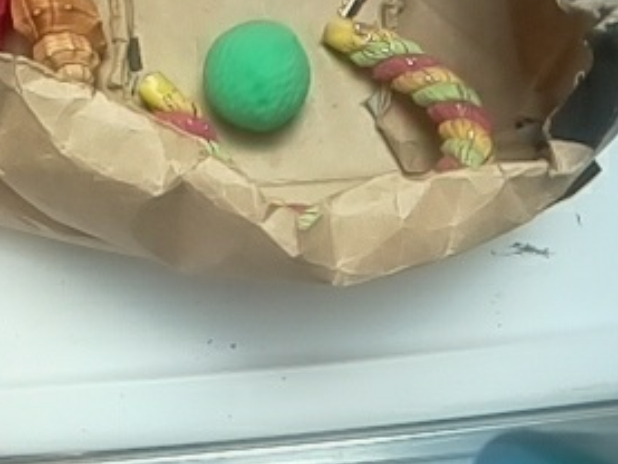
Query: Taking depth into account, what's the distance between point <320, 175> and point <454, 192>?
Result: approx 9.2 centimetres
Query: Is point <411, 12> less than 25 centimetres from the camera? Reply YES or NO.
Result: NO
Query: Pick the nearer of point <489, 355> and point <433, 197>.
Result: Point <433, 197> is in front.
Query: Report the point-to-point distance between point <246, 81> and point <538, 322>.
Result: roughly 15.8 centimetres
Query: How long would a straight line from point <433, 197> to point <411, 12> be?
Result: Roughly 13.2 centimetres.
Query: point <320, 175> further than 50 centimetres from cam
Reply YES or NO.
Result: NO
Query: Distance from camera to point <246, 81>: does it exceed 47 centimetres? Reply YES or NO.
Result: NO
